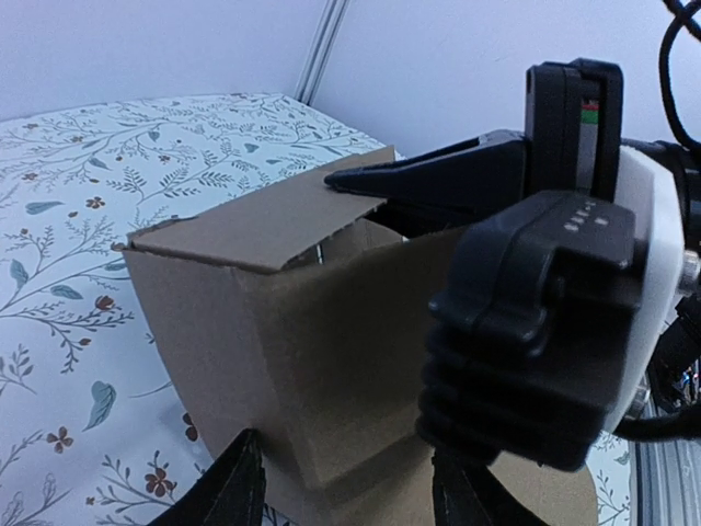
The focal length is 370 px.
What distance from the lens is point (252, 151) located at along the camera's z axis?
16.61 inches

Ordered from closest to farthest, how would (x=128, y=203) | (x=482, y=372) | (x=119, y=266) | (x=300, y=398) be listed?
(x=482, y=372) → (x=300, y=398) → (x=119, y=266) → (x=128, y=203)

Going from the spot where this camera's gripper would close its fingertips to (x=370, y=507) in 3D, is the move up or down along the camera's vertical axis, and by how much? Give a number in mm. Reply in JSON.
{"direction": "down", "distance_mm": 24}

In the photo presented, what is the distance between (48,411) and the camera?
0.12m

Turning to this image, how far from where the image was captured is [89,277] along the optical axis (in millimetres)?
195

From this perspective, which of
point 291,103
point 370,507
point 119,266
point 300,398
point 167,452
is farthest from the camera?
point 291,103

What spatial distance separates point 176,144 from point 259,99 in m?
0.29

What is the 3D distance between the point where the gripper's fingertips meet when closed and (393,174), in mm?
86

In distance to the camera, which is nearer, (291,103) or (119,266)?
(119,266)

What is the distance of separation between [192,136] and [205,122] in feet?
0.20

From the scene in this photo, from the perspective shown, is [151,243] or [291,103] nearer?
[151,243]

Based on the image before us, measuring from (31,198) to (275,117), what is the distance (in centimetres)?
39.9

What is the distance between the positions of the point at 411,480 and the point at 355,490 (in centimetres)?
2.2

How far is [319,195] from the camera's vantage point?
0.426 feet

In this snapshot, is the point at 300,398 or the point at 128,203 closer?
the point at 300,398

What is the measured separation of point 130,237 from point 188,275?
0.04 metres

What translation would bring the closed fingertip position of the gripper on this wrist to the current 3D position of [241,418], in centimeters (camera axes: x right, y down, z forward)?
(-3.0, -0.8, 0.1)

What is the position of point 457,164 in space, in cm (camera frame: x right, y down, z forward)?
(3.3, -2.8, 10.7)

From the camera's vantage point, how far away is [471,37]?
1.798 ft

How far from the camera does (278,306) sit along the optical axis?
0.230 ft

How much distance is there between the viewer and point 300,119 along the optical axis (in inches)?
23.25

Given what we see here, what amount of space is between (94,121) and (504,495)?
488mm

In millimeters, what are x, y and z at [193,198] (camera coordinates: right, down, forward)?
(-133, -50, 302)

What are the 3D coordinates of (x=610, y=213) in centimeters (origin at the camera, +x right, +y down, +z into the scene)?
(4.3, -0.7, 5.0)

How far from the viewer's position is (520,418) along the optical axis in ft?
0.12

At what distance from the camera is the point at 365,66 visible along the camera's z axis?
2.194ft

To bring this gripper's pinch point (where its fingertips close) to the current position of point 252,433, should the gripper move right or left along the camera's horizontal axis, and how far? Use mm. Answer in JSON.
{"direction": "left", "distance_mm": 25}
